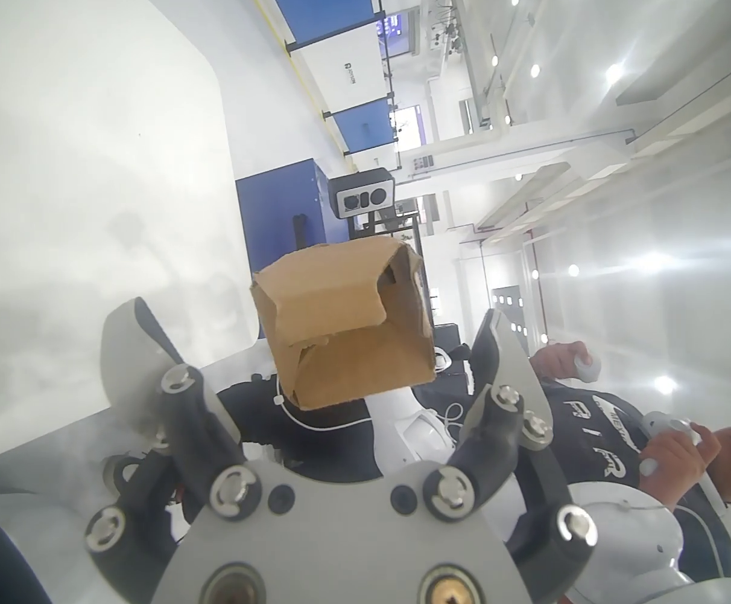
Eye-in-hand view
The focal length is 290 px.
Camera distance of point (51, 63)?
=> Approx. 248mm
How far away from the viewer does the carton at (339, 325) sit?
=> Approx. 89mm
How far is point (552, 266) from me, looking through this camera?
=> Approx. 6449mm
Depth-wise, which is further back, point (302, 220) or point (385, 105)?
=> Point (385, 105)
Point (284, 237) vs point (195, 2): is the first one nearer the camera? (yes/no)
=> Yes
